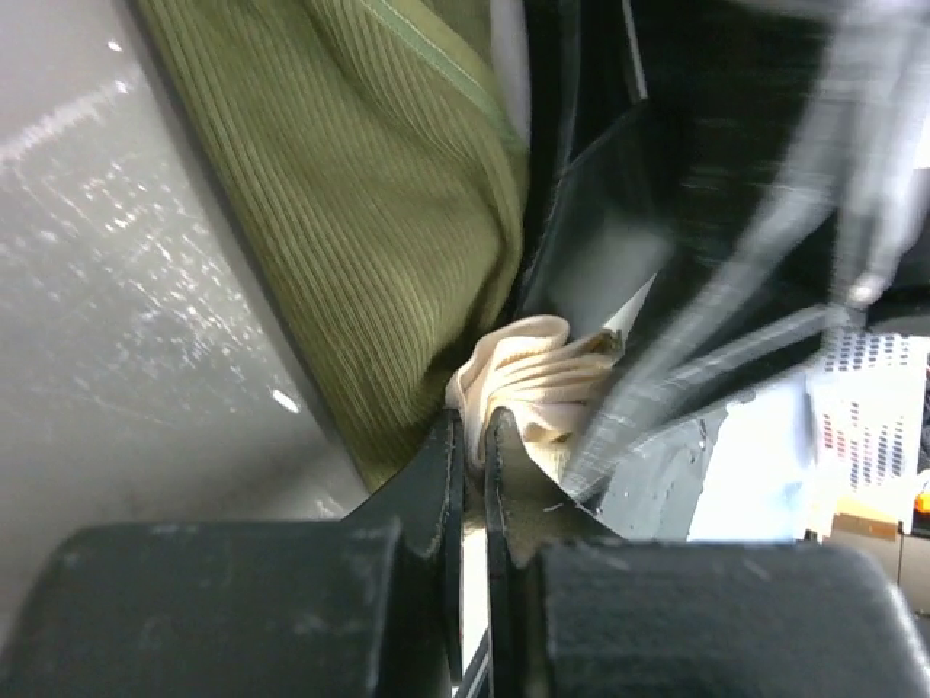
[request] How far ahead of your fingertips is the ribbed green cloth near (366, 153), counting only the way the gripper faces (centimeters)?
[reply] 2.5
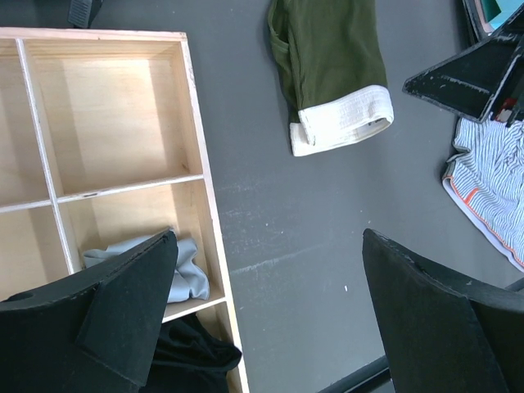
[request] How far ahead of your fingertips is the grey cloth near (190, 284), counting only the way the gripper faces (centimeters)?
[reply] 3.7
